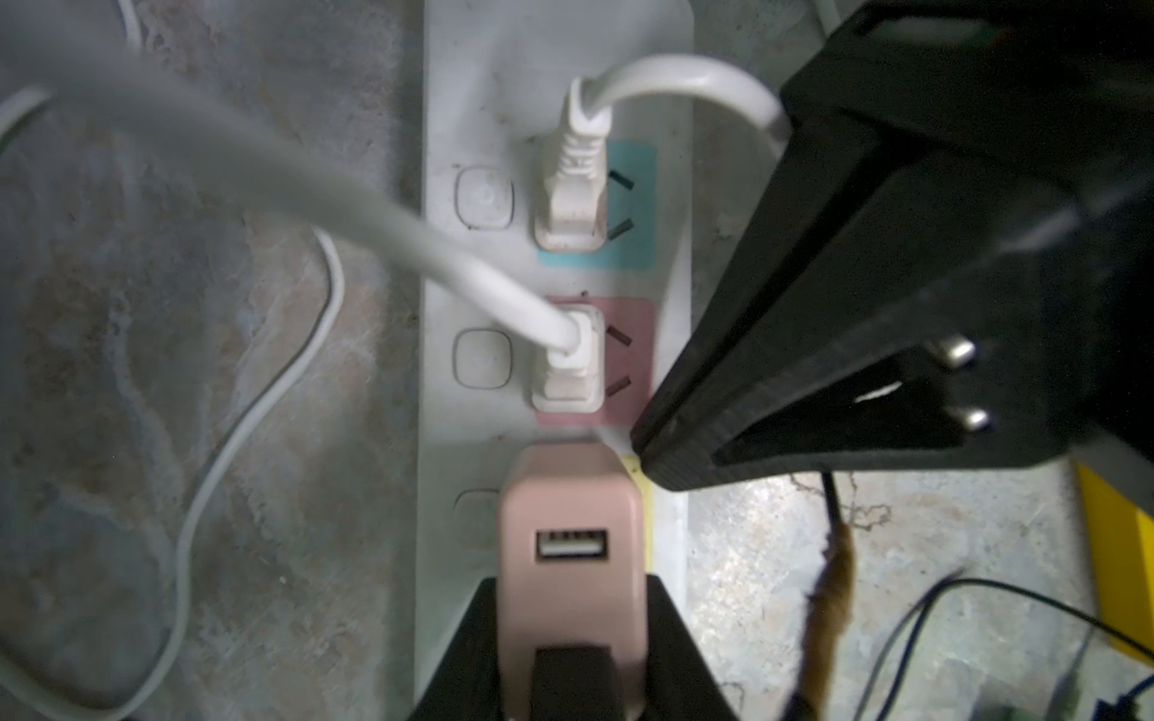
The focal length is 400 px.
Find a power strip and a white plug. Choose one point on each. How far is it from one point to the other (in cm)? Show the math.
Power strip: pixel (506, 51), depth ≈ 11.1 cm
White plug: pixel (571, 199), depth ≈ 9.7 cm
Gap in the image plane ≈ 4.7 cm
Depth gap = 11.1 - 9.7 = 1.4 cm
Total distance = √(gap in the image plane² + depth gap²) = √(4.7² + 1.4²) = 4.9 cm
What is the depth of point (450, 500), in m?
0.11
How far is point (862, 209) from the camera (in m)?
0.06
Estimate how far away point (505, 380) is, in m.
0.11
